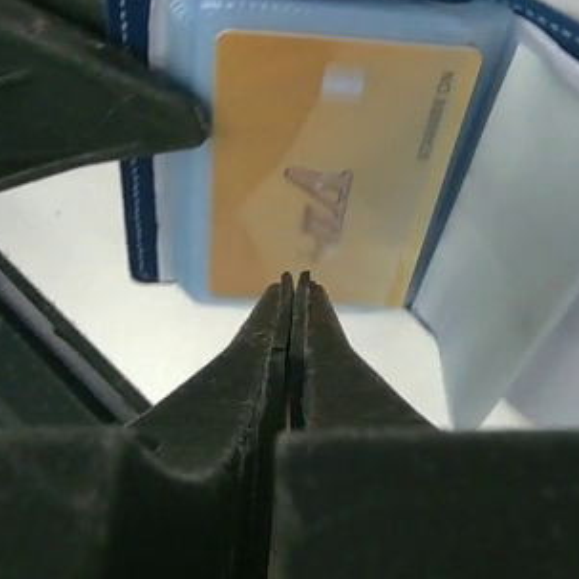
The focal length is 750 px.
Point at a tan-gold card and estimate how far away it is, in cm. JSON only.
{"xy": [333, 130], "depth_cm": 16.2}
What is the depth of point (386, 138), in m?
0.164
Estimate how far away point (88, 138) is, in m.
0.159
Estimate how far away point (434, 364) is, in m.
0.221
